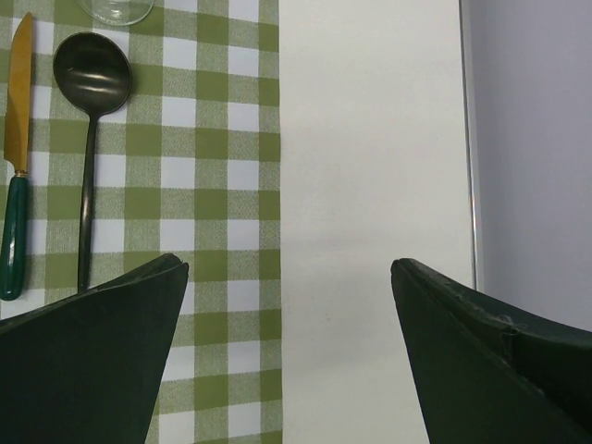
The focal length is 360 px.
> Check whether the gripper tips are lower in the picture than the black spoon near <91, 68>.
yes
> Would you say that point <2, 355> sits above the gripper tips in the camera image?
no
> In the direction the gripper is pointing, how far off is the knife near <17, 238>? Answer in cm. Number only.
6.0
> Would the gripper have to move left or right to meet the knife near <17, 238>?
left
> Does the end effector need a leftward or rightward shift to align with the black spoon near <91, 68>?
left
